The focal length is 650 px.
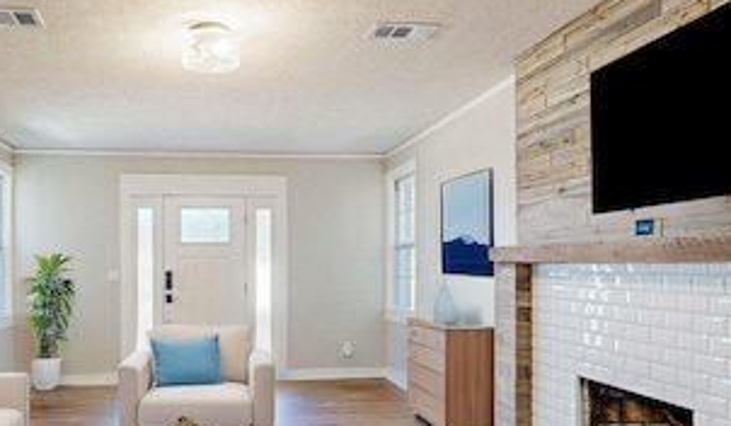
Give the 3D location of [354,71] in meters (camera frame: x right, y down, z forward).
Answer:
(-0.11, -0.89, 4.30)

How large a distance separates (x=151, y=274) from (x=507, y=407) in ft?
13.2

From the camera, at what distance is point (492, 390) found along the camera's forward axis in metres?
4.74

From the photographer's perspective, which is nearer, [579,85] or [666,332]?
[666,332]

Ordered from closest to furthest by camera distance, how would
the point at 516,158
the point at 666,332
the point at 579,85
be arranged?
1. the point at 666,332
2. the point at 579,85
3. the point at 516,158

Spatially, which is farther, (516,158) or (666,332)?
(516,158)

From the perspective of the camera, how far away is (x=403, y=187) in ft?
23.0

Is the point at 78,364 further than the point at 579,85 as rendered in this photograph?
Yes

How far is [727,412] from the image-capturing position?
103 inches

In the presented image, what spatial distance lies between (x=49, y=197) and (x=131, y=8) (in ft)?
13.1

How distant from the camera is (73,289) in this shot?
629 centimetres

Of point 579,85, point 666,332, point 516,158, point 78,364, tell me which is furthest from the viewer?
point 78,364

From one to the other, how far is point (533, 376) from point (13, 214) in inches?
204

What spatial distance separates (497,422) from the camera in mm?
4239

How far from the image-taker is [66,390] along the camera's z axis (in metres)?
5.98

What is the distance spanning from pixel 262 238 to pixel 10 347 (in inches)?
110

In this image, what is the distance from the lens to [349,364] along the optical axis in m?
7.11

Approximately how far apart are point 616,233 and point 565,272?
1.60 feet

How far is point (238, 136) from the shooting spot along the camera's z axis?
239 inches

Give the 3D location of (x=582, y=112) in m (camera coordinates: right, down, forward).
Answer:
(1.07, -0.49, 3.61)

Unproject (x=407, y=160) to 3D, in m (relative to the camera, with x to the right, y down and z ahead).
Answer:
(0.36, -0.49, 6.69)

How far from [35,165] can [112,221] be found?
985 mm

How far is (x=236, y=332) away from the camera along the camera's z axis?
453 centimetres
